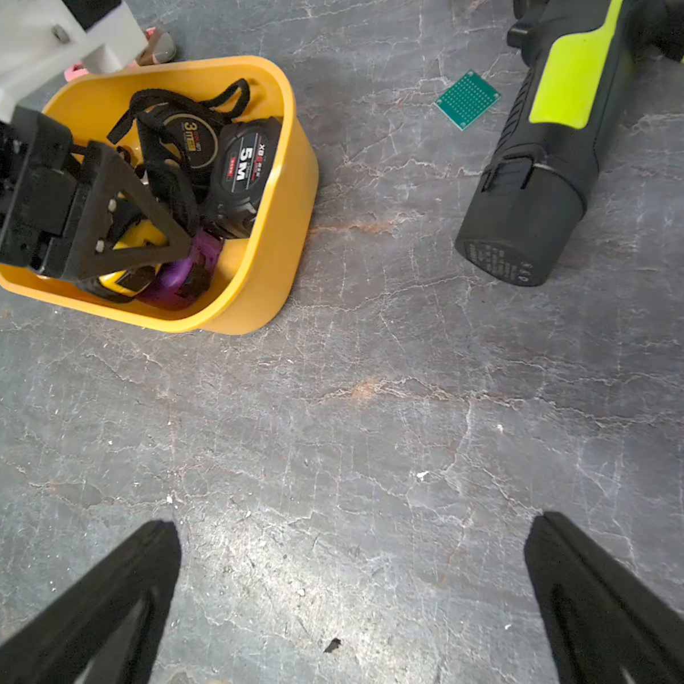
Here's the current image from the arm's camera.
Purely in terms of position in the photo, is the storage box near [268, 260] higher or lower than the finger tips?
higher
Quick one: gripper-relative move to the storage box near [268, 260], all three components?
left by 5.0 cm / up by 2.3 cm / forward by 15.3 cm
